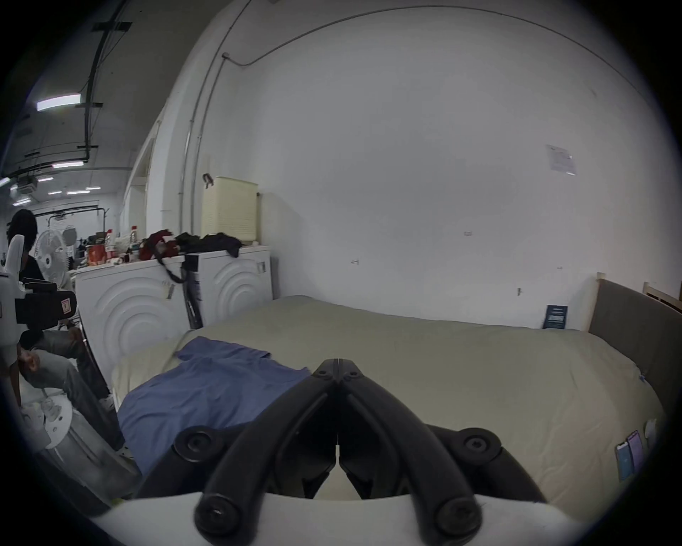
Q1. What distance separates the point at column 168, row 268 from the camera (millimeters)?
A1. 705

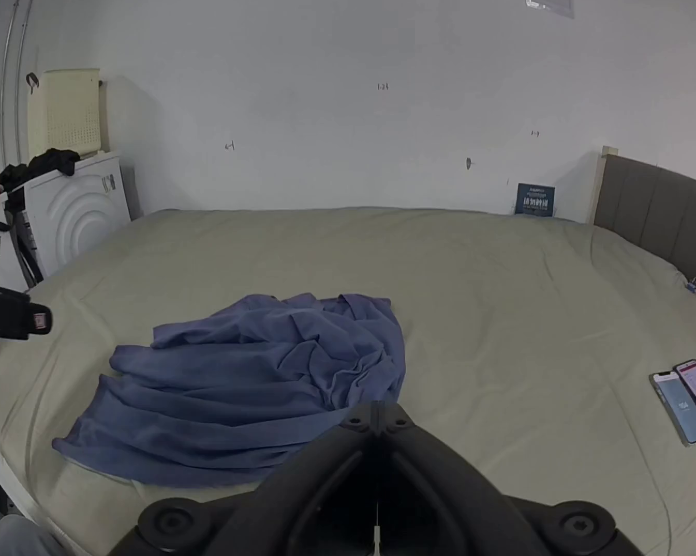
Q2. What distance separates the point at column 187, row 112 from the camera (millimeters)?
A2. 1065

